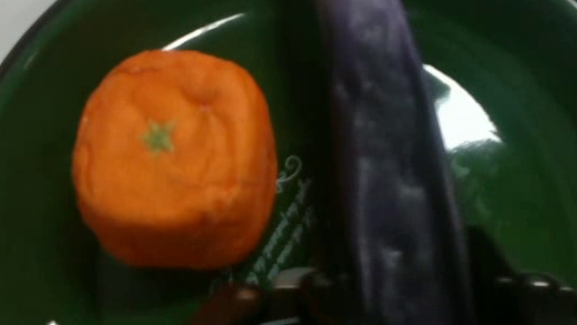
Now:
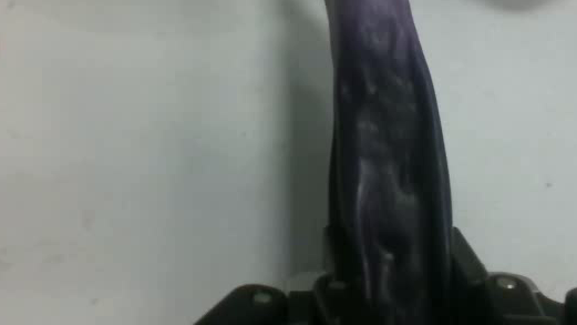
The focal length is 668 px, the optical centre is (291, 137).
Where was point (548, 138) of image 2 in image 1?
out of view
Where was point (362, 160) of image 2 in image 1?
moved
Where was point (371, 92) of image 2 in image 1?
moved
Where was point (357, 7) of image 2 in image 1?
moved
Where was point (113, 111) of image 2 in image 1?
out of view
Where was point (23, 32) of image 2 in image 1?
out of view
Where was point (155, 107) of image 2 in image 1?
out of view
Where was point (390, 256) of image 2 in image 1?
moved
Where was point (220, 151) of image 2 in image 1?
out of view
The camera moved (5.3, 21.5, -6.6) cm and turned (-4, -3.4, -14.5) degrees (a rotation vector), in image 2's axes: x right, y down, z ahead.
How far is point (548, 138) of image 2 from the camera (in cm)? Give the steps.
Same point in image 1: out of view, so can't triangulate
Depth by eye ≈ 25.1 cm
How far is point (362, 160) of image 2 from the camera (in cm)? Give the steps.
Same point in image 1: it moved, so can't triangulate
Depth by eye ≈ 16.3 cm
